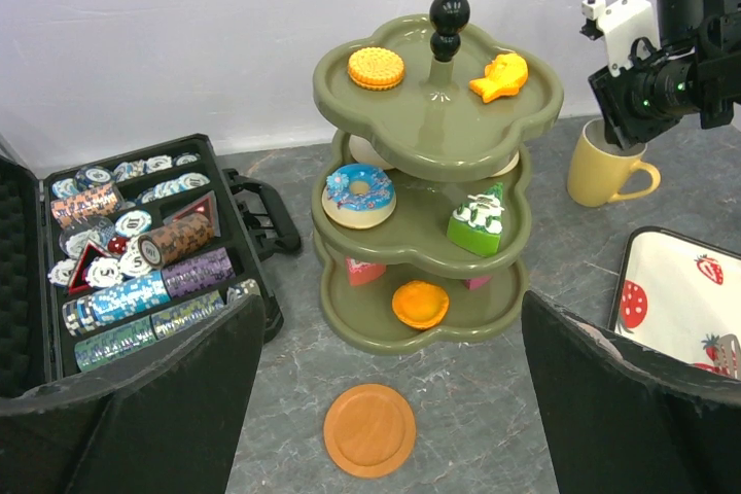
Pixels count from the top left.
To place the strawberry tray at (715, 309) at the orange cookie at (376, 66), the robot would have to move it horizontally to the left in the image.
The strawberry tray at (715, 309) lies, in relation to the yellow mug, on the right side of it in the image.
Left/right direction to push the olive three-tier stand at (449, 138) to the yellow mug: right.
Compared with the strawberry tray at (715, 309), the olive three-tier stand at (449, 138) is, in distance from the camera, closer.
